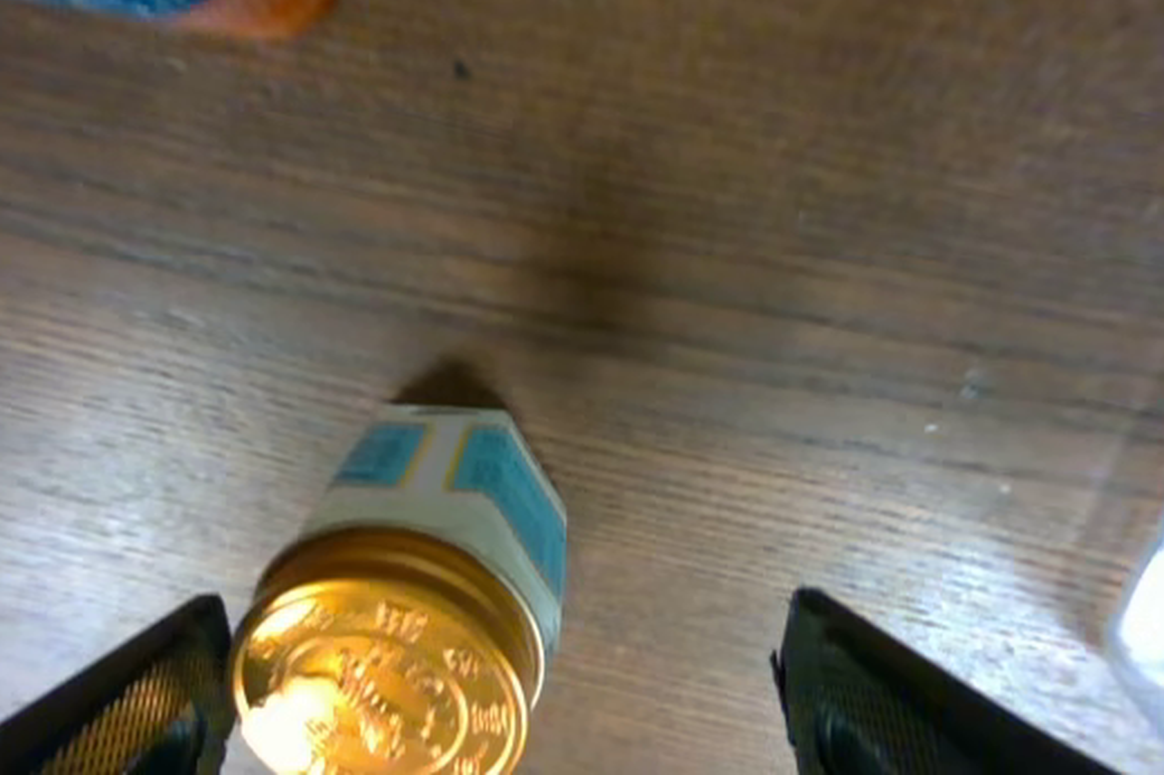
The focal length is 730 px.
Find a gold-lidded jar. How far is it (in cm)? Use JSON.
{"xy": [390, 659], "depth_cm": 8.7}
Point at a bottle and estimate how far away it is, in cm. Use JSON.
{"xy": [256, 3], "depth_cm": 9.5}
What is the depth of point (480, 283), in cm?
12.3
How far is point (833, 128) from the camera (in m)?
0.109
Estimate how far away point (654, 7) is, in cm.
10.6
